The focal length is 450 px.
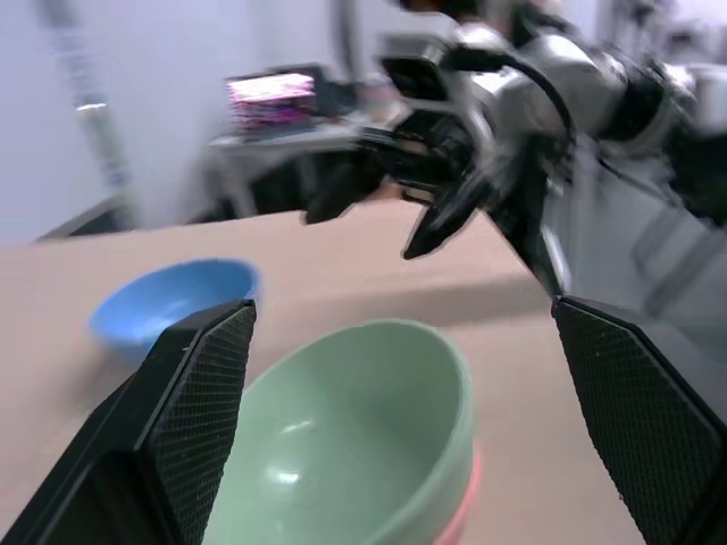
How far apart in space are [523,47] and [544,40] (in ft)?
0.048

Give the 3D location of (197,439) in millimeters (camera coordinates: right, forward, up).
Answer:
(-26, 69, -26)

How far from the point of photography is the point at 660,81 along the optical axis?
0.324m

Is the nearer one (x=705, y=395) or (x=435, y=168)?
(x=705, y=395)

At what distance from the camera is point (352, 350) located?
0.255 meters

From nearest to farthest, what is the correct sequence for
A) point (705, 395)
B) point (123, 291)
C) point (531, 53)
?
1. point (705, 395)
2. point (531, 53)
3. point (123, 291)

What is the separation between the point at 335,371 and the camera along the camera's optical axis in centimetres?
26.1

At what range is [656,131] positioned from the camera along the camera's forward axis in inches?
13.25

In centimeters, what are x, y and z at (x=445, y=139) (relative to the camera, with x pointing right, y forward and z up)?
(5.2, 28.8, 8.7)

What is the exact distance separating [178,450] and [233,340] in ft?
0.092

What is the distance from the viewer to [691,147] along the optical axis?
336mm

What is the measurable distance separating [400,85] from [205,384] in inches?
10.00

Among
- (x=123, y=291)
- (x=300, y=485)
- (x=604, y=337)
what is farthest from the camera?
(x=123, y=291)

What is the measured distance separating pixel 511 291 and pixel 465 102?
0.213 meters

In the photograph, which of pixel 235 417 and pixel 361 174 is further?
pixel 361 174

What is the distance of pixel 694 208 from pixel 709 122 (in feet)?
0.257

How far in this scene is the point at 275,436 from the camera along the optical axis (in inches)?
9.88

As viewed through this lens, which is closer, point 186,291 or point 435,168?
point 435,168

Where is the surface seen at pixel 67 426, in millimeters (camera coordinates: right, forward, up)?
(-220, 328, -113)

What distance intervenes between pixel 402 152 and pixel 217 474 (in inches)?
10.09

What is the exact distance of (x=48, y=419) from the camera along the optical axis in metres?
0.337

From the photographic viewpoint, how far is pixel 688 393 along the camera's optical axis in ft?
0.200

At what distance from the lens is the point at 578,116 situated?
0.329m
